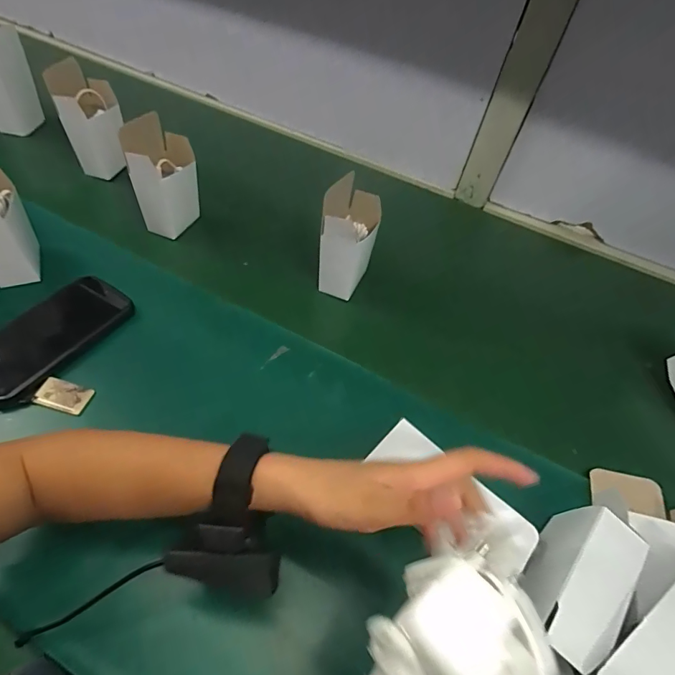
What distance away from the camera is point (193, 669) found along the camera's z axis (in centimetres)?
30.1

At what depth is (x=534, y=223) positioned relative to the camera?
706mm

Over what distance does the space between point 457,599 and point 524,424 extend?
425 millimetres

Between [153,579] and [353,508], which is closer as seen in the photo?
[353,508]

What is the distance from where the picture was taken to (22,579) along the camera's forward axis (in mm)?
319

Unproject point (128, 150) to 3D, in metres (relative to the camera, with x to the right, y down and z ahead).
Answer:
(-0.247, -0.221, 0.508)

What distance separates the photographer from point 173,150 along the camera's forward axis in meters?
0.56

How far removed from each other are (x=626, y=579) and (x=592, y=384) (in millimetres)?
291

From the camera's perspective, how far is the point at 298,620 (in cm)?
33.1

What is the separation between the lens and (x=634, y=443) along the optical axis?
0.52 m

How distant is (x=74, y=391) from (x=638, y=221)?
82.8cm

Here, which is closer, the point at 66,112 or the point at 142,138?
the point at 142,138

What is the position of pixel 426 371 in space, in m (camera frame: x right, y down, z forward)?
(0.119, 0.046, 0.588)

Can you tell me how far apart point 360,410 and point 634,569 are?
0.817 feet

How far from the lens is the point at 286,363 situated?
47.4cm

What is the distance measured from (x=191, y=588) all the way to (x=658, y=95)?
0.80 m

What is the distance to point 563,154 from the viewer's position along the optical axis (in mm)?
668

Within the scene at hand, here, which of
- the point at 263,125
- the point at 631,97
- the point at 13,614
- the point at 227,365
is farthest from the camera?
the point at 263,125

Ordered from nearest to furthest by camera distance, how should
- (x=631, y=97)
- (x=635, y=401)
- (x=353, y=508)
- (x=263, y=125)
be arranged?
(x=353, y=508)
(x=635, y=401)
(x=631, y=97)
(x=263, y=125)

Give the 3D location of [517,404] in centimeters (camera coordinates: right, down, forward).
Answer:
(23.7, 8.9, 57.8)

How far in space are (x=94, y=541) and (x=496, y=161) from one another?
2.326ft

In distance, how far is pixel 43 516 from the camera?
0.921ft

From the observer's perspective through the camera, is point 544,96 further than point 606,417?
Yes
